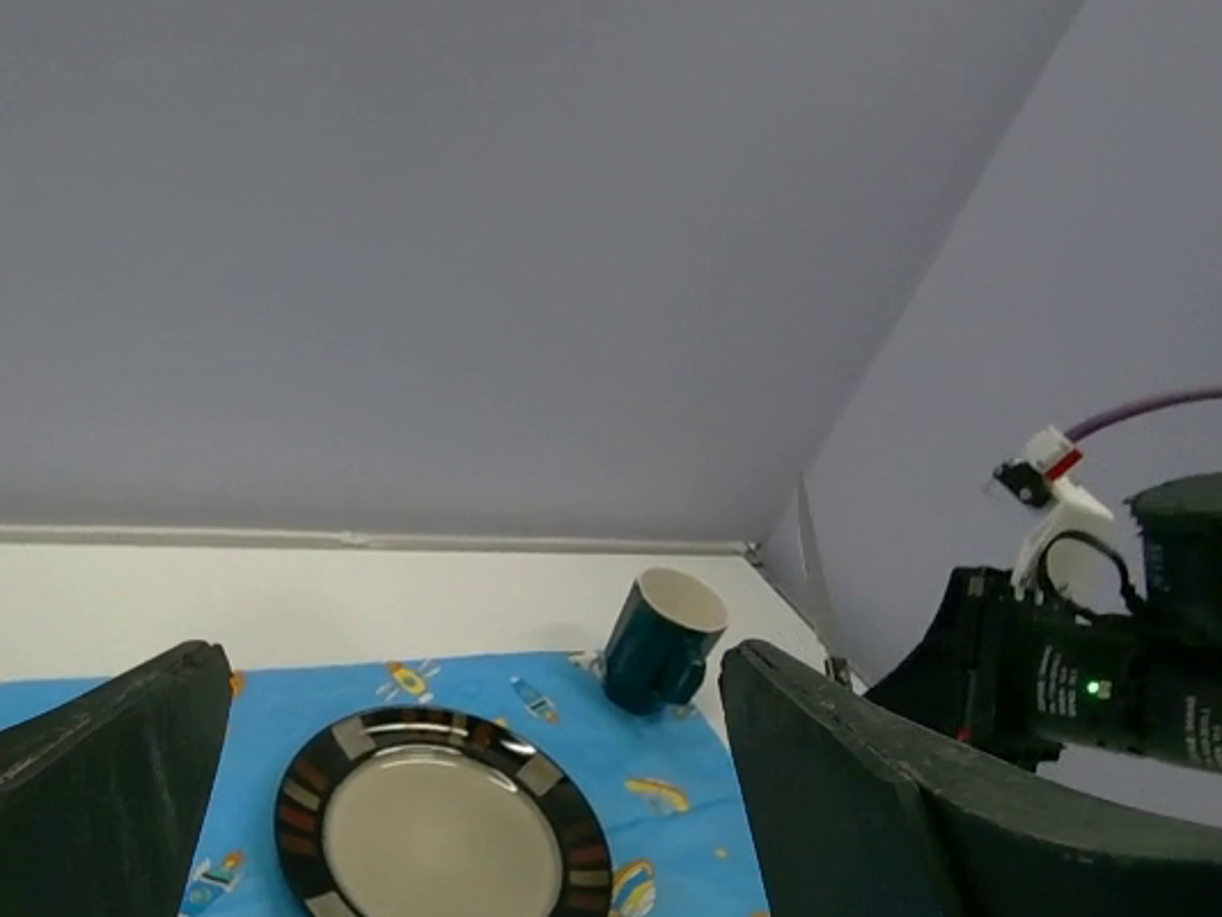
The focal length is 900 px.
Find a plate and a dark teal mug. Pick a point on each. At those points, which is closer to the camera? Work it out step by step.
Plate: at (443, 851), depth ≈ 57.3 cm
Dark teal mug: at (663, 636), depth ≈ 71.6 cm
Compare the depths: 57.3 < 71.6
Answer: plate
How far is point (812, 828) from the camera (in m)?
0.108
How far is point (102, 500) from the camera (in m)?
0.729
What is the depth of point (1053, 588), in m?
0.414
